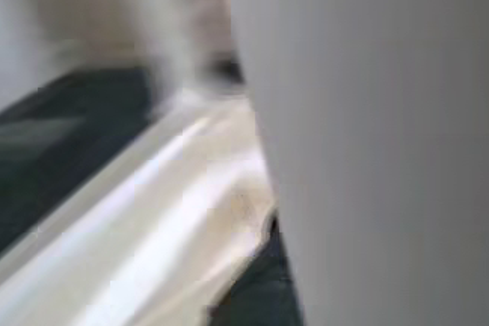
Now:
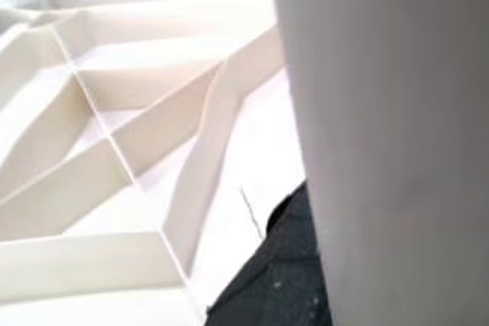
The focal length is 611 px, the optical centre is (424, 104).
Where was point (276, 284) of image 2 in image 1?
on the gripper
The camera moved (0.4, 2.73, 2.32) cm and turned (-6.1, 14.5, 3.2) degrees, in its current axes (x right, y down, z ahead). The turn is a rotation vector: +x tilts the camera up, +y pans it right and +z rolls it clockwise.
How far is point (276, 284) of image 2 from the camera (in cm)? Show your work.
Same point in image 1: it moves with the camera, so can't triangulate
Depth ≈ 6.6 cm
